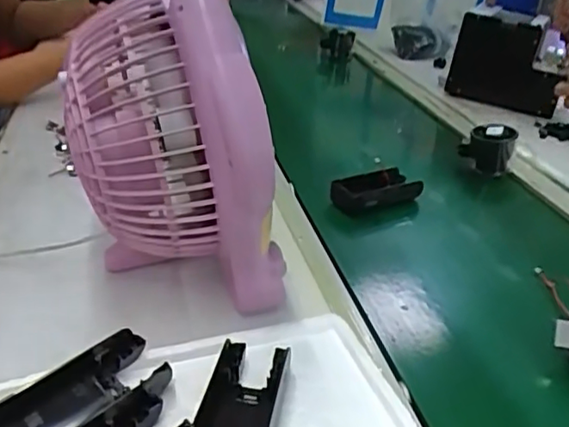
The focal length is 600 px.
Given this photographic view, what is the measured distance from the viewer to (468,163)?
33.25 inches

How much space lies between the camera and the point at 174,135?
40.1 centimetres

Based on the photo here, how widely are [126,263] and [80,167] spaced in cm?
12.5

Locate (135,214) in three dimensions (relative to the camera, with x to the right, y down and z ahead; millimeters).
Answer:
(-104, 1, 420)

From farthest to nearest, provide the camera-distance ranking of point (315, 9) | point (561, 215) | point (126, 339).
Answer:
point (315, 9) > point (561, 215) > point (126, 339)

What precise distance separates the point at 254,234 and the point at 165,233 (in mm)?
66

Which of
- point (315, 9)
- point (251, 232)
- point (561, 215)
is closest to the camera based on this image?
point (251, 232)

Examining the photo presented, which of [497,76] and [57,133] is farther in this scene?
[497,76]

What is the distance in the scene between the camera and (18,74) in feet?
2.587

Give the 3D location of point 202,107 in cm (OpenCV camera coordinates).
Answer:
(-5.7, -7.4, 41.8)

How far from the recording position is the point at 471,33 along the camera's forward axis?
41.06 inches

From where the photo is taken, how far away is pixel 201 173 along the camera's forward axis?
0.409 meters

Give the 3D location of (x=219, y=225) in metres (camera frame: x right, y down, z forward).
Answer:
(-0.048, 0.009, 0.442)

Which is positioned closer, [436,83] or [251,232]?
[251,232]

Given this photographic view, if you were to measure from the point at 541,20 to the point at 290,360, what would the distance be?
84.3 cm

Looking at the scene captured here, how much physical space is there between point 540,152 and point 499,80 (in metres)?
0.235

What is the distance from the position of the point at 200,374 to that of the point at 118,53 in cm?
23.3

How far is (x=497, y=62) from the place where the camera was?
3.401ft

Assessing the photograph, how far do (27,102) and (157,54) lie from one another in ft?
1.663

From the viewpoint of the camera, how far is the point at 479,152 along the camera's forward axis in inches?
32.35

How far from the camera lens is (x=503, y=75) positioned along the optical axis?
103.7 centimetres

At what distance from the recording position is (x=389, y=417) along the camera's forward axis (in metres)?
0.381

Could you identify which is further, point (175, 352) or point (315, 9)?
point (315, 9)
